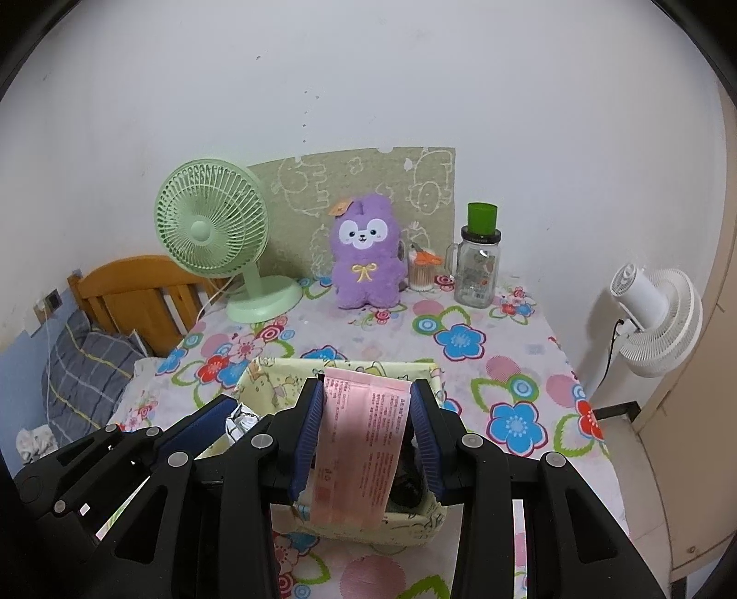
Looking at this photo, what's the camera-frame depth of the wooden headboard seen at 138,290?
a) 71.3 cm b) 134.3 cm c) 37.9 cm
a)
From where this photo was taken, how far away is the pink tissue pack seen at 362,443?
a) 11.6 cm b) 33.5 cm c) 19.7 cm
a)
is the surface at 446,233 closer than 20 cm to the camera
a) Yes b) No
b)
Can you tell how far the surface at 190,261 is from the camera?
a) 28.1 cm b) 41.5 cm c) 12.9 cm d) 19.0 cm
b)
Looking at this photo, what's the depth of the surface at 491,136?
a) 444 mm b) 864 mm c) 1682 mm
a)
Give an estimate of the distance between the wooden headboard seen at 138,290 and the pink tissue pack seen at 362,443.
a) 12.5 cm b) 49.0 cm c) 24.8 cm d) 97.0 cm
d)
